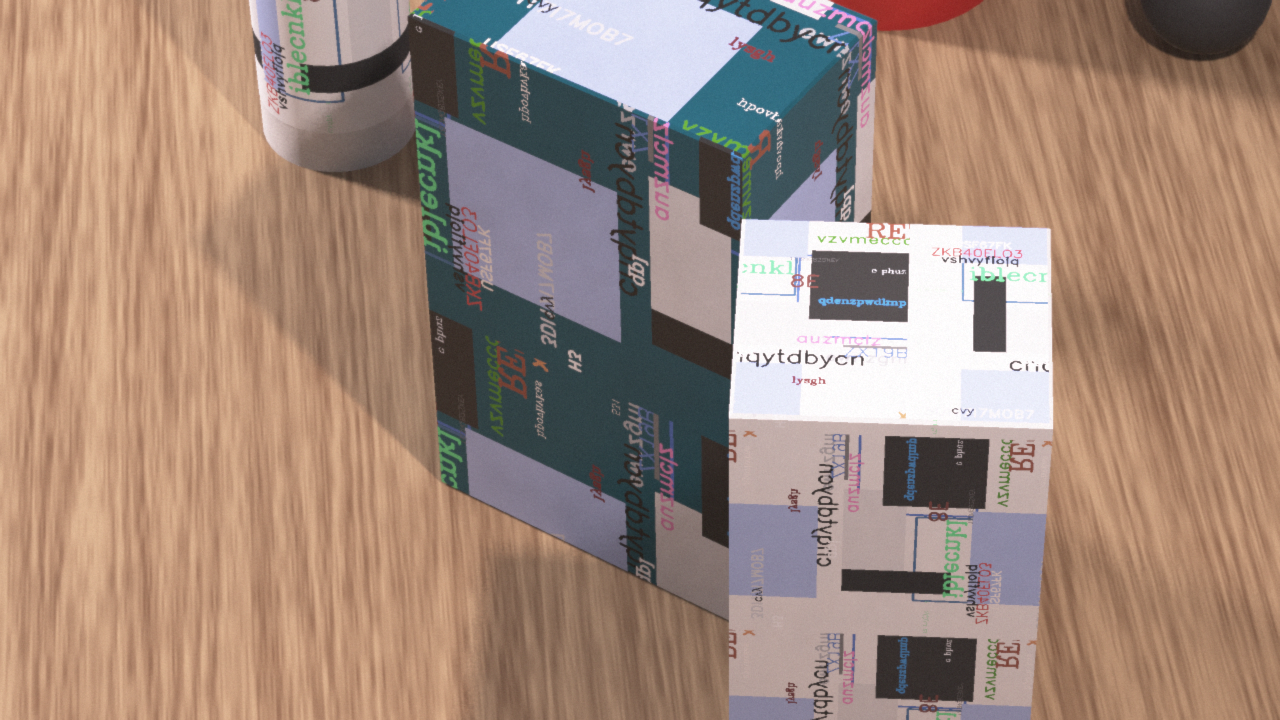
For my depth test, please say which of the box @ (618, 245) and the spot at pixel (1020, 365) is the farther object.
the box @ (618, 245)
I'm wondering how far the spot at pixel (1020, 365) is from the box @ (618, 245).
0.165 metres
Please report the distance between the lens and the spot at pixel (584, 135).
0.962 metres
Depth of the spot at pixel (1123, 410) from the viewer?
1.102 metres
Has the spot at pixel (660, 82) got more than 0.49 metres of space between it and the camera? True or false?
true
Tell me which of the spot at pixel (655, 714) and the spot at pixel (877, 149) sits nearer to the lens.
the spot at pixel (655, 714)
